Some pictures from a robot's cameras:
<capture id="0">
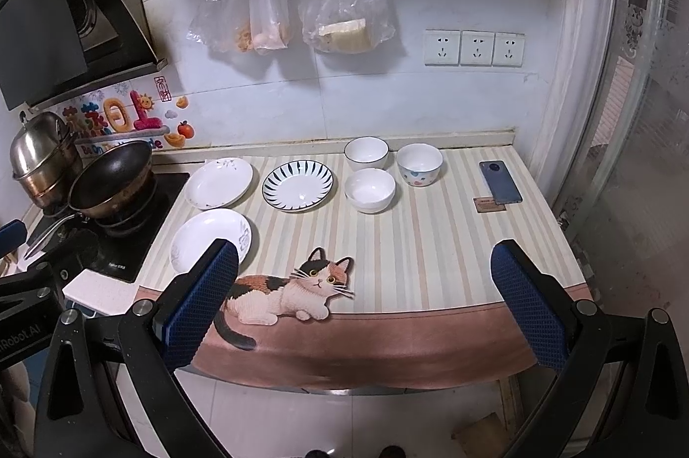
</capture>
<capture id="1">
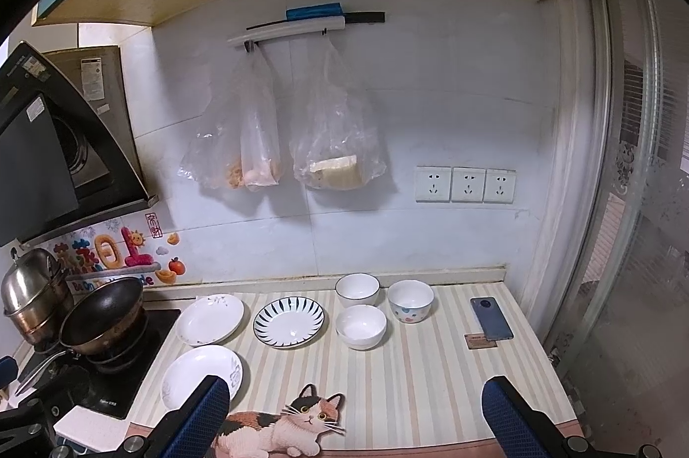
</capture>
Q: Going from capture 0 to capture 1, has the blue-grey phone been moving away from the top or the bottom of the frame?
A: the top
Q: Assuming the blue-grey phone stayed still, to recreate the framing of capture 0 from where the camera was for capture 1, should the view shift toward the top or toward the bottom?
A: toward the bottom
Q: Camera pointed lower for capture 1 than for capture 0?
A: no
